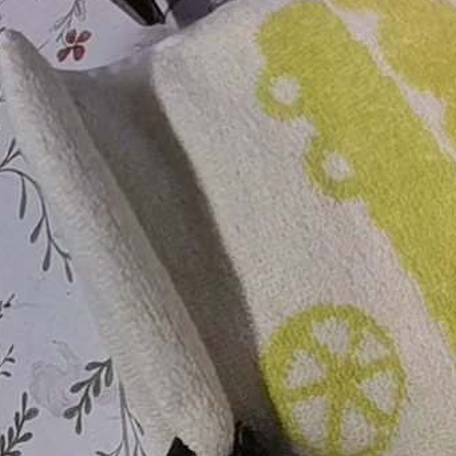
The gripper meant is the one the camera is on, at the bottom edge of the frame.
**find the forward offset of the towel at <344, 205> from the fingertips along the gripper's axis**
2.2 centimetres ahead.

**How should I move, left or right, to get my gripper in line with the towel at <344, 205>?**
Right, judging by the image.

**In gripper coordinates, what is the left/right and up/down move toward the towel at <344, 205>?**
The gripper should go 2.7 centimetres to the right and 4.9 centimetres up.

